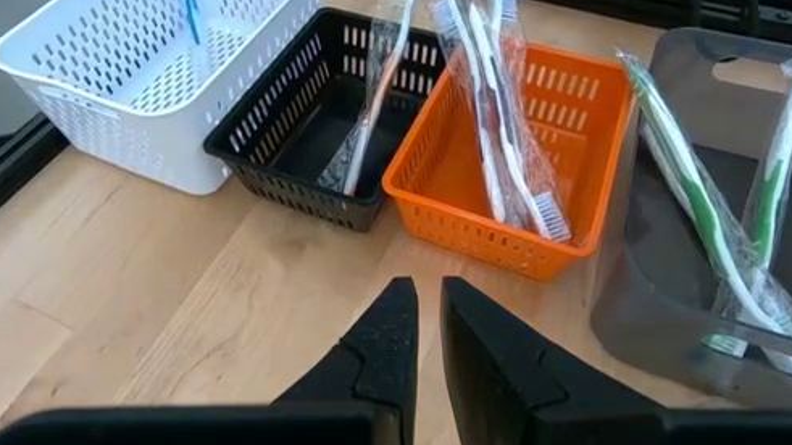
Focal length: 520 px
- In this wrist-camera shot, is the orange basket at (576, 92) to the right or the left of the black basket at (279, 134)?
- right
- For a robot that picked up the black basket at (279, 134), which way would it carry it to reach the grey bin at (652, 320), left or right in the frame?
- right
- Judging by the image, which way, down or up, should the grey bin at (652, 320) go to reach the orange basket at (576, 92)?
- up
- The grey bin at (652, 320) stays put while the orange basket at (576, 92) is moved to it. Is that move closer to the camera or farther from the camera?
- closer
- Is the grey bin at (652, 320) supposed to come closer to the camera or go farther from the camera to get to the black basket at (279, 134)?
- farther
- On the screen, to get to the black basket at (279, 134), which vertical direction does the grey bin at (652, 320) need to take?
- up
